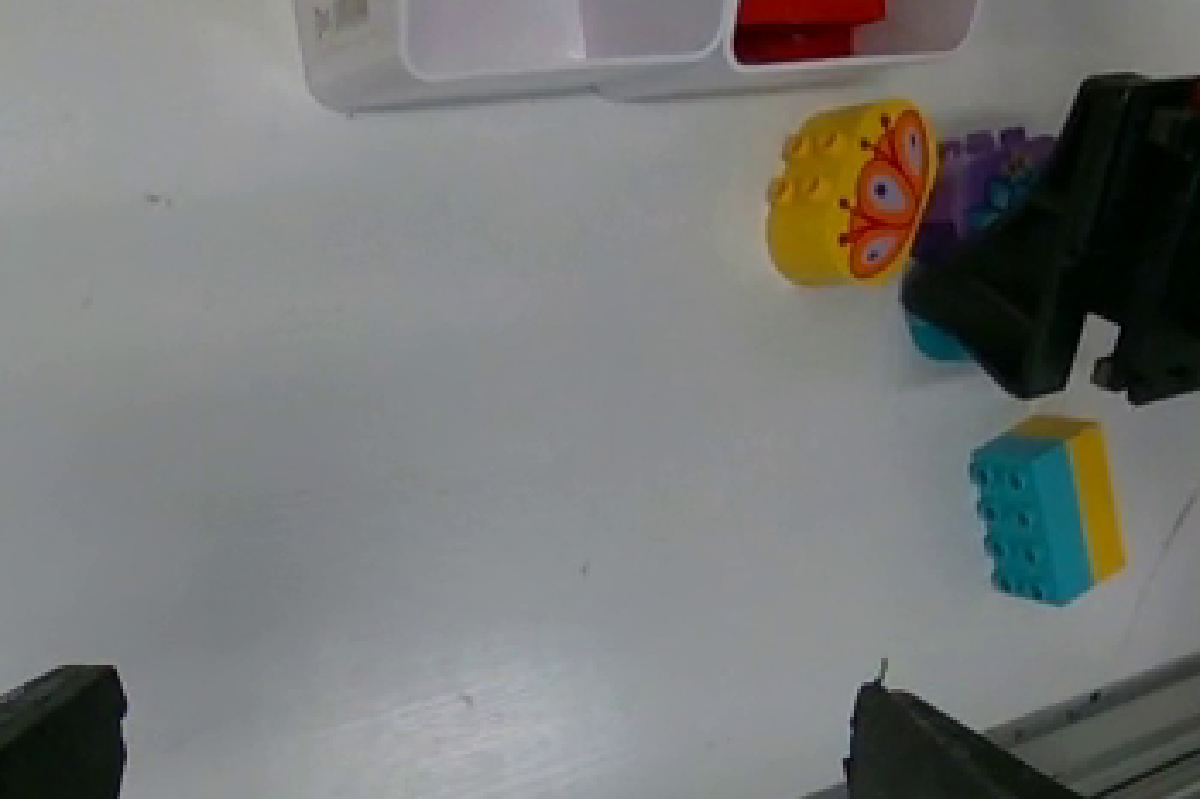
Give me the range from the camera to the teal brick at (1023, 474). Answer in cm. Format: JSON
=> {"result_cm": 51.2}
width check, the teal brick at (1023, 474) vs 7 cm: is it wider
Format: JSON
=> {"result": false}
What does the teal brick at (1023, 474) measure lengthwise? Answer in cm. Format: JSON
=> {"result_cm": 6.8}
